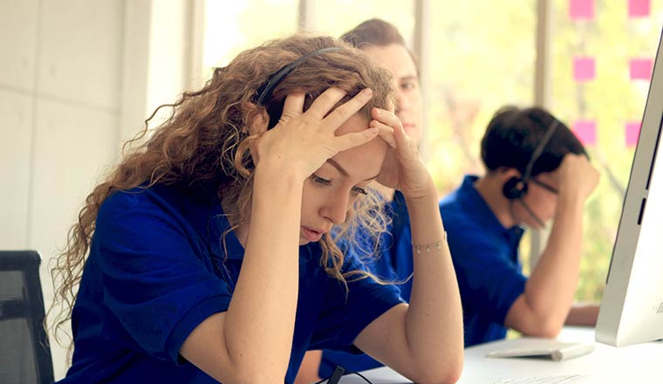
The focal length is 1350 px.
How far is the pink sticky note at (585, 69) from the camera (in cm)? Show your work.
Edges: (584, 56), (584, 81)
True span ≈ 7.3 cm
Span in pixels = 81 − 56 = 25 px
Distance from the camera = focal length × true span ÷ span in pixels = 1350 × 7.3 ÷ 25 = 394.2 cm
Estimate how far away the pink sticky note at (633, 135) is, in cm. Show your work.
Edges: (633, 121), (631, 146)
True span ≈ 7.0 cm
Span in pixels = √((633 − 631)² + (146 − 121)²) = 25 px
Distance from the camera = focal length × true span ÷ span in pixels = 1350 × 7.0 ÷ 25 = 378.0 cm
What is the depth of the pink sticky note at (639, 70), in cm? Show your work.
Edges: (629, 69), (652, 69)
True span ≈ 6.5 cm
Span in pixels = 652 − 629 = 23 px
Distance from the camera = focal length × true span ÷ span in pixels = 1350 × 6.5 ÷ 23 = 381.5 cm
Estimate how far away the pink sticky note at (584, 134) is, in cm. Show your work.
Edges: (571, 128), (596, 128)
True span ≈ 7.4 cm
Span in pixels = 596 − 571 = 25 px
Distance from the camera = focal length × true span ÷ span in pixels = 1350 × 7.4 ÷ 25 = 399.6 cm
